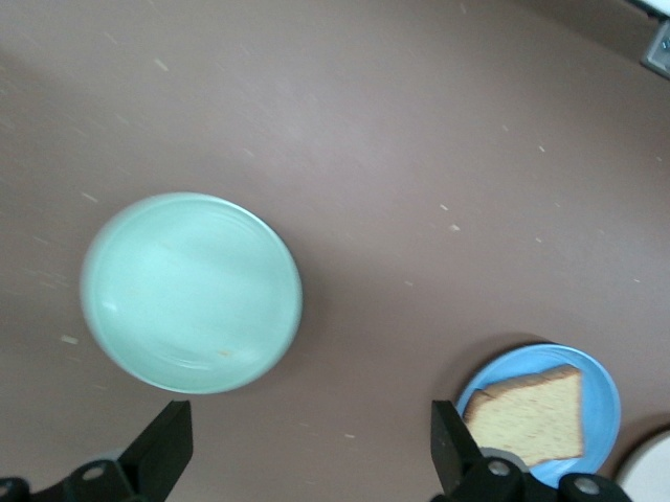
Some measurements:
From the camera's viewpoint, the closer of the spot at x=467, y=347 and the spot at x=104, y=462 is the spot at x=104, y=462.
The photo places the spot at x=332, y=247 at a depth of 17 inches.
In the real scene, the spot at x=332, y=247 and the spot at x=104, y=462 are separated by 13 inches, point to point.
